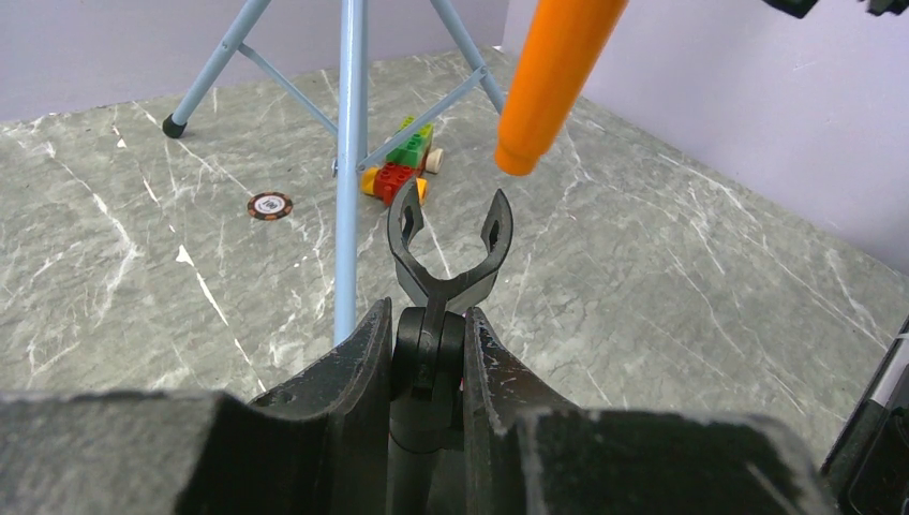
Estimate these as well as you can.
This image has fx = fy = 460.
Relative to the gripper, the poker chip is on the left.
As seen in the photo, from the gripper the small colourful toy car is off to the left.
